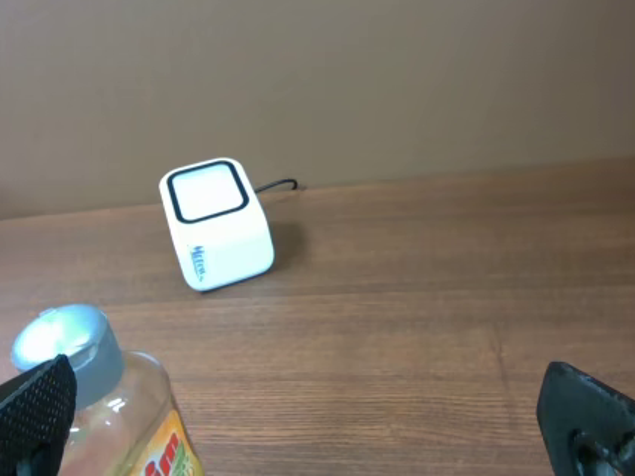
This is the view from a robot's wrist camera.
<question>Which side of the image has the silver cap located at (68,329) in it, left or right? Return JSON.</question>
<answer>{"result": "left"}</answer>
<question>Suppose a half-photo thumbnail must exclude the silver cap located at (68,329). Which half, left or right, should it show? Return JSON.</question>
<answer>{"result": "right"}</answer>
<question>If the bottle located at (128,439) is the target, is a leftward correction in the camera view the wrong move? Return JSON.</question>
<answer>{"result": "no"}</answer>
